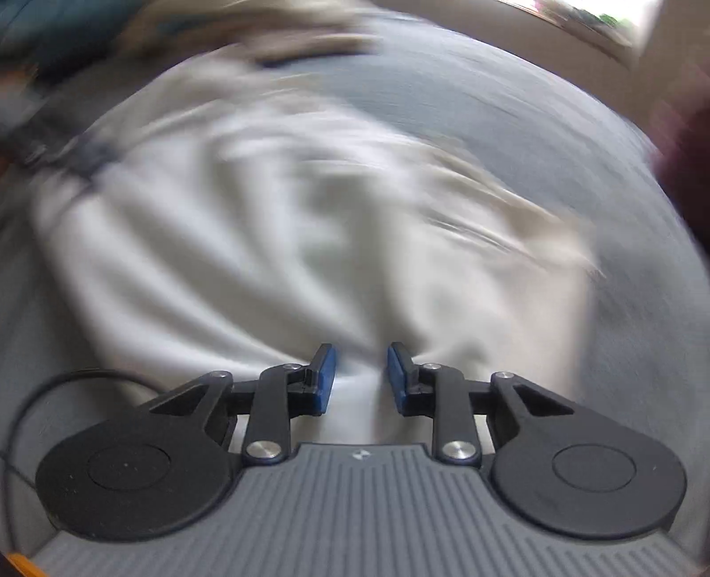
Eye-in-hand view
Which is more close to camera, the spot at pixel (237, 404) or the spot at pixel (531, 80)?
Should be the spot at pixel (237, 404).

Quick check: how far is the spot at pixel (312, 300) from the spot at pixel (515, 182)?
25.4 cm

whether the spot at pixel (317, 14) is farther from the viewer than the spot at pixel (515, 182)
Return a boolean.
True

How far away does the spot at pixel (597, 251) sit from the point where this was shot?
It's 26.3 cm away.

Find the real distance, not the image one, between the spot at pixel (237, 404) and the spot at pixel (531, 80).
Straight line: 80.4 cm.

